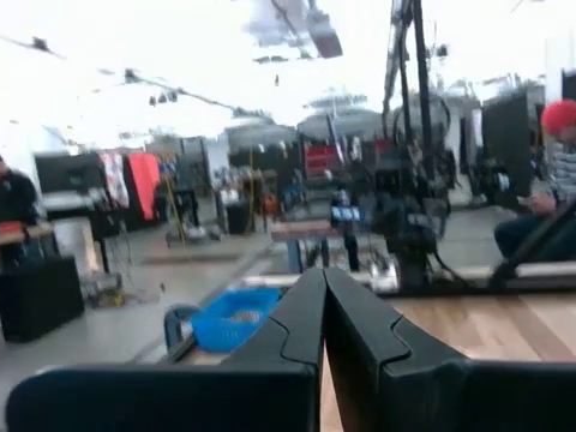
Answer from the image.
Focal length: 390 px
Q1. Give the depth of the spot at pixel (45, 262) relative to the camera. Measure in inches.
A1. Somewhere near 126.8 in.

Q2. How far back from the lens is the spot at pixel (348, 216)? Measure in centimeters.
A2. Roughly 64.3 cm from the viewpoint.

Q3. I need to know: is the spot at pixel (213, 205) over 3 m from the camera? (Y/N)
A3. Y

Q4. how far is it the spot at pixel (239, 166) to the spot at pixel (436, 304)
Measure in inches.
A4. I get 180.7 in.

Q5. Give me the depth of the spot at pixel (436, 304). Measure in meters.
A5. Around 0.702 m.

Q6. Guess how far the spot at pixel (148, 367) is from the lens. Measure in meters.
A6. The depth is 0.035 m.

